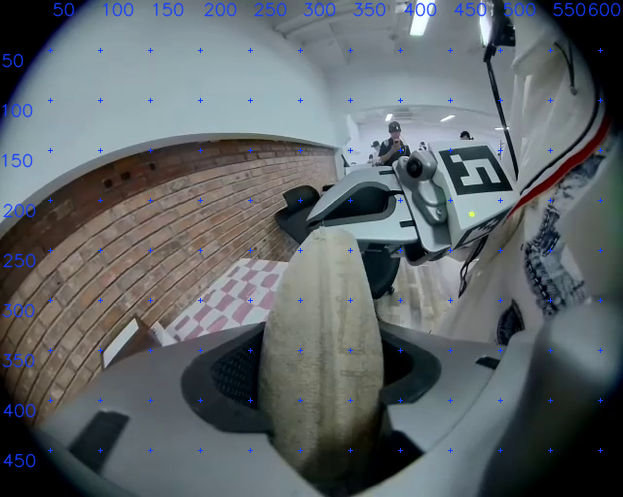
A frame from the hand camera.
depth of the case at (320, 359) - 6.9 centimetres.
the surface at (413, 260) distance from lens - 13.7 centimetres.
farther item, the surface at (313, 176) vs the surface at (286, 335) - The surface at (313, 176).
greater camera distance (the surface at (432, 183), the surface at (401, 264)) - The surface at (401, 264).
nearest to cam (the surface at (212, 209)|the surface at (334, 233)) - The surface at (334, 233).
